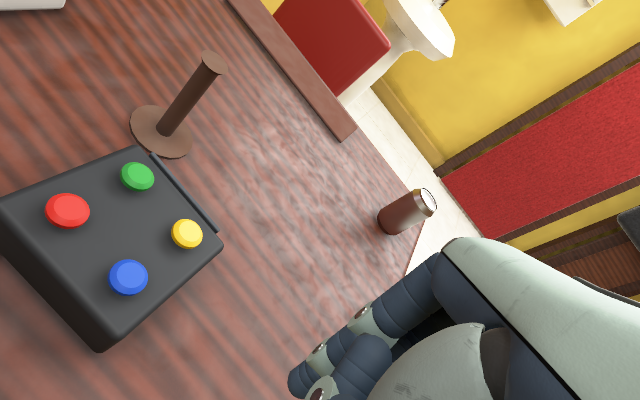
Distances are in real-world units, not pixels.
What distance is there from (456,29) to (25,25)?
3142mm

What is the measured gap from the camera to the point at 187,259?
1.350ft

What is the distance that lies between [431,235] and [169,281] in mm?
2622

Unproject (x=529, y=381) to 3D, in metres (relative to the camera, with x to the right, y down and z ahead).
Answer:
(0.033, 0.029, 0.060)

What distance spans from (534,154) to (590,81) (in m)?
0.614

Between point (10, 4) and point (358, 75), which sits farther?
point (358, 75)

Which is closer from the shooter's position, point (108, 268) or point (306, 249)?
point (108, 268)

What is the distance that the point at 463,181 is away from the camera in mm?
3348

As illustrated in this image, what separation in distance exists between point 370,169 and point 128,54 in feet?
1.850

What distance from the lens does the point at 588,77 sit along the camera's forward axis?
8.894ft

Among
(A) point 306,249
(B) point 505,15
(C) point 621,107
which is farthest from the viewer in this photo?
(B) point 505,15

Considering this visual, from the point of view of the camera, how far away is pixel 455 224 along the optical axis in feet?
10.606

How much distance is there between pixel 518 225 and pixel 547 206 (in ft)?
0.922

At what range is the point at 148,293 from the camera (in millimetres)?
366

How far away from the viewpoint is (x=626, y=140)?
274.4 centimetres

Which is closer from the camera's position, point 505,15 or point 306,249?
point 306,249

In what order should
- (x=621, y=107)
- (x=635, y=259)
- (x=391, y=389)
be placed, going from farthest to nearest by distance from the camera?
(x=635, y=259), (x=621, y=107), (x=391, y=389)

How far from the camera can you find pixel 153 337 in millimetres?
408

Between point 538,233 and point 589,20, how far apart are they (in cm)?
175.2

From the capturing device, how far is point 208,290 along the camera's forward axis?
0.479 m

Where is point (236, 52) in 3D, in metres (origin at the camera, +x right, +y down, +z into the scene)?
(-0.170, -0.300, 0.778)

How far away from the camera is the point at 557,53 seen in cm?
283.7

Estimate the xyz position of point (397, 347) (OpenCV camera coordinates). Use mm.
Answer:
(27, 51, 133)
